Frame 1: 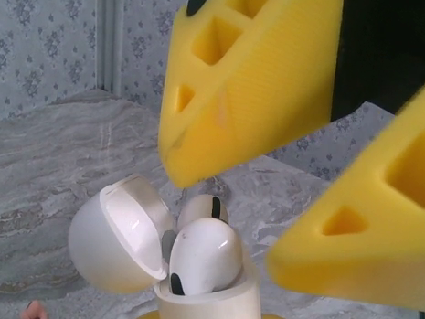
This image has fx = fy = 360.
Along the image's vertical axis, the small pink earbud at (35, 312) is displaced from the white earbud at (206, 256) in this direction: down.
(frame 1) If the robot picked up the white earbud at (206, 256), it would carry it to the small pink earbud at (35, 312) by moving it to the left in the frame.
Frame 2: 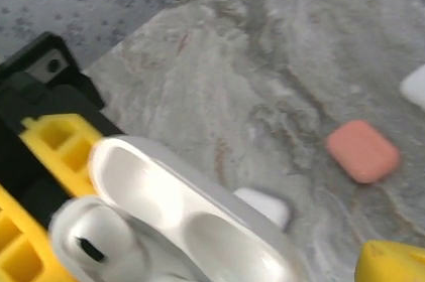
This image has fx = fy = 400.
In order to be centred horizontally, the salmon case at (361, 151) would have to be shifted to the left.
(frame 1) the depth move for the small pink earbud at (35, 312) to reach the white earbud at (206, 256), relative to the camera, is closer
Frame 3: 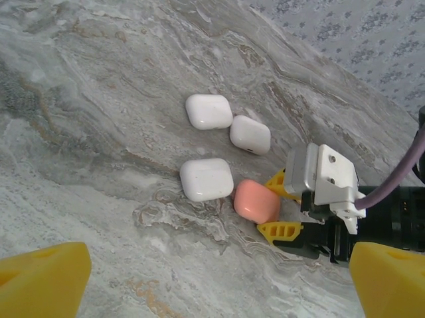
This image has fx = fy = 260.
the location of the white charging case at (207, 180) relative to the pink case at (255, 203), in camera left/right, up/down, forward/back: 2.1 inches left, 1.1 inches up and 0.9 inches back
